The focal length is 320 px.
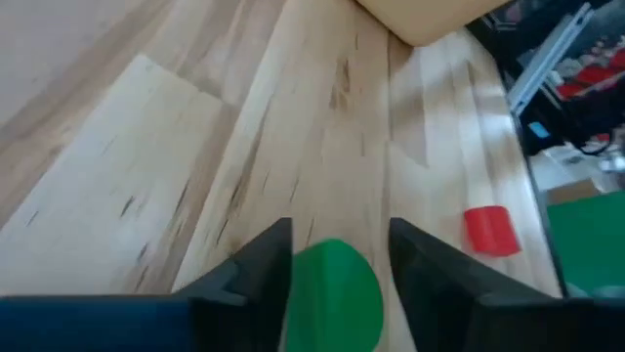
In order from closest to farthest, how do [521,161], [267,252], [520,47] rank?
[267,252], [521,161], [520,47]

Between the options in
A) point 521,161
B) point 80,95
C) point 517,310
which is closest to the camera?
point 517,310

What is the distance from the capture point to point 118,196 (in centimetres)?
9.5

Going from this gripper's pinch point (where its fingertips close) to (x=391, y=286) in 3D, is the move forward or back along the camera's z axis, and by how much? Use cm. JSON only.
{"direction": "forward", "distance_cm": 4.2}

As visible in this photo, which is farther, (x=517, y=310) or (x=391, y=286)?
(x=391, y=286)

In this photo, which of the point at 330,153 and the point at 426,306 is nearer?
the point at 426,306

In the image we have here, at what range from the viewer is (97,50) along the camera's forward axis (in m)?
0.108

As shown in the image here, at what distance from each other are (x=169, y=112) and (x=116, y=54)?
0.088ft

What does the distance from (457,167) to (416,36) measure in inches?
4.34

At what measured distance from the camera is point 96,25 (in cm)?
11.1

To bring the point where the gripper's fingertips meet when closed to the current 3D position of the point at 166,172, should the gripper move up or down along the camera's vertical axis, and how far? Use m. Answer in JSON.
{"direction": "up", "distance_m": 0.021}

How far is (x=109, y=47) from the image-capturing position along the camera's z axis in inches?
4.36

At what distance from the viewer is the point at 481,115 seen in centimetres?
33.0

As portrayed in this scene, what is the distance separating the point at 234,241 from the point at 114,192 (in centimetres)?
4.1

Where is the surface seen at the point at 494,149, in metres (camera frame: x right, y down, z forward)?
(0.180, -0.030, 0.315)

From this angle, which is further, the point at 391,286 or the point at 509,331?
the point at 391,286

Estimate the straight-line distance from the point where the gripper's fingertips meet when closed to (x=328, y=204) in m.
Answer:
0.038

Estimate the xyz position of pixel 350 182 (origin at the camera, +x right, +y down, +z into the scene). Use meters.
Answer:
(0.018, 0.002, 0.162)

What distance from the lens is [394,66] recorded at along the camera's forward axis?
9.67 inches

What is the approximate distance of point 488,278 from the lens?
66 millimetres

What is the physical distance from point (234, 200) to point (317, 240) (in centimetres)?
4.0

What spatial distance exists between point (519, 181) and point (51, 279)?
1.213 feet

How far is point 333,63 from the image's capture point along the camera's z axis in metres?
0.195

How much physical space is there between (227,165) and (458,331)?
0.304 ft

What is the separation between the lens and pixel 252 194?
124mm

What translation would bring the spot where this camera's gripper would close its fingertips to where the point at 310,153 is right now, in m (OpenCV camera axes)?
(-0.012, -0.031, 0.042)

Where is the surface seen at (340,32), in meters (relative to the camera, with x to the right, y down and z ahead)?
(0.017, -0.099, 0.214)
